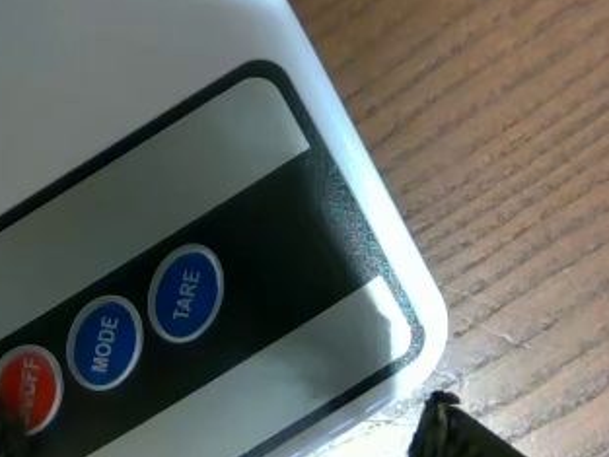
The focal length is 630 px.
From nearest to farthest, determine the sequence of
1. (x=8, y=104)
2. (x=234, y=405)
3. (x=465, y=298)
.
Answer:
(x=8, y=104), (x=234, y=405), (x=465, y=298)

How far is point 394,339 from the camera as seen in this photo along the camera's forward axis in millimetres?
105

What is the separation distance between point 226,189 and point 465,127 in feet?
0.167

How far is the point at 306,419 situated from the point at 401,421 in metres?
0.029

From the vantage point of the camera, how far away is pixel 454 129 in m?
0.118

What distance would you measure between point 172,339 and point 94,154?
30 millimetres

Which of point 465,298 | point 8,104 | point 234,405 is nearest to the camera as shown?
point 8,104

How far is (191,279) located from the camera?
0.092 m

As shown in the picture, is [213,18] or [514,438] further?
[514,438]

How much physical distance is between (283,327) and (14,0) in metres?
0.060

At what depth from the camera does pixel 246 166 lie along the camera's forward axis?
0.090 meters

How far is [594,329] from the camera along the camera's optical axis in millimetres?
132

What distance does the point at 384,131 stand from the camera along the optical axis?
11.5cm

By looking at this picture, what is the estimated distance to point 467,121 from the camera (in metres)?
0.119

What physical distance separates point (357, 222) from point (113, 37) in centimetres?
4.4

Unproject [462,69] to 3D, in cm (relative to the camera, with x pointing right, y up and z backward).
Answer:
(2.8, 2.9, -11.7)

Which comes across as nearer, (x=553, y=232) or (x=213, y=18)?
(x=213, y=18)

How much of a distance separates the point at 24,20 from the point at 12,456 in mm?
63

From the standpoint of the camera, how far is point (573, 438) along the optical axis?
0.444 ft

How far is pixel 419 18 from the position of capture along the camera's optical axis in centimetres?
11.3

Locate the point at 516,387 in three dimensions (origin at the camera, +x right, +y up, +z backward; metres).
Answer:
(0.041, -0.031, -0.130)

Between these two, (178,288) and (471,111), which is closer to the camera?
(178,288)

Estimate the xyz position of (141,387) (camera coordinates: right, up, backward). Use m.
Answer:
(-0.025, -0.024, -0.094)
